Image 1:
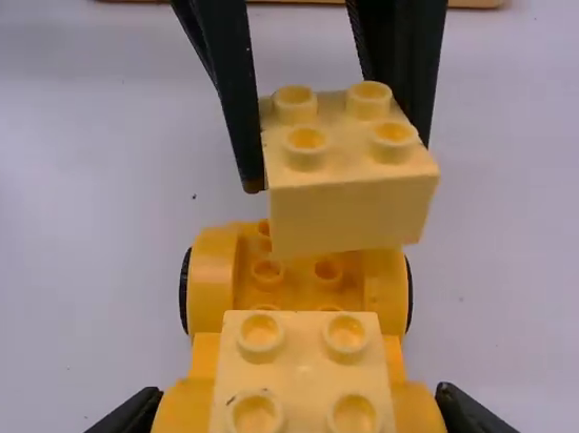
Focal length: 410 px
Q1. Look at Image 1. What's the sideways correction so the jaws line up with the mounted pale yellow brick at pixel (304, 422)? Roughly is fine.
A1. right 1 mm

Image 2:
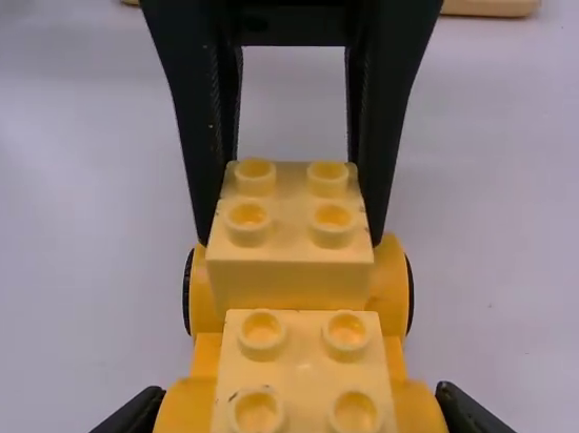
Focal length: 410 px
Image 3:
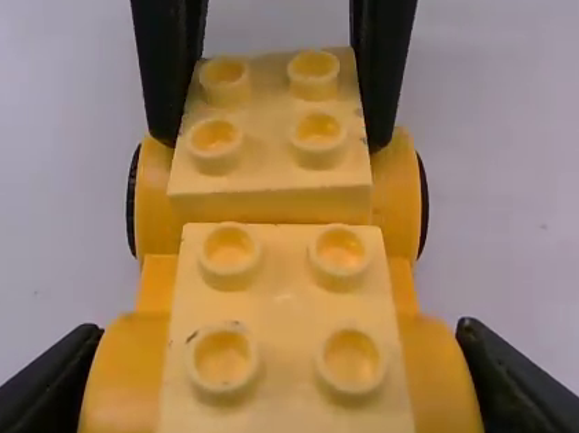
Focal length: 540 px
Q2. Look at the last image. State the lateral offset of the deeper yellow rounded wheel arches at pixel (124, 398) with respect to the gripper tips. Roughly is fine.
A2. left 20 mm

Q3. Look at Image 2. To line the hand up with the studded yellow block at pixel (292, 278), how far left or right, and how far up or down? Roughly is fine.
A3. left 1 mm; up 32 mm

